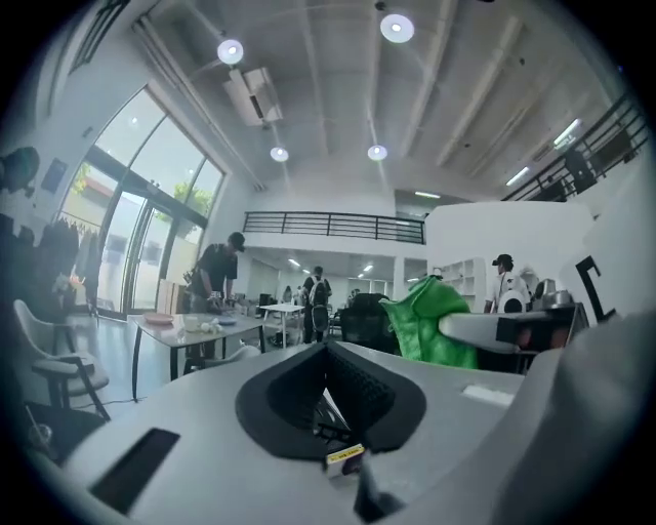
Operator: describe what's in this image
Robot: A fisheye view of a bright, high-ceilinged workspace with a black gripper over a pale surface in front, tables, chairs, a green item and a few people standing further back, and tall windows on the left.
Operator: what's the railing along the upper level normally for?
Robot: It keeps people from falling off the raised level.
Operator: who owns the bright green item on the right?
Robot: Can't tell who owns it from the photo.
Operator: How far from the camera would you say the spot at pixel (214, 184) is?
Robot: 3.83 m
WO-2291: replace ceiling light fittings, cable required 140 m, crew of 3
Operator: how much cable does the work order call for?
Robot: 140 m
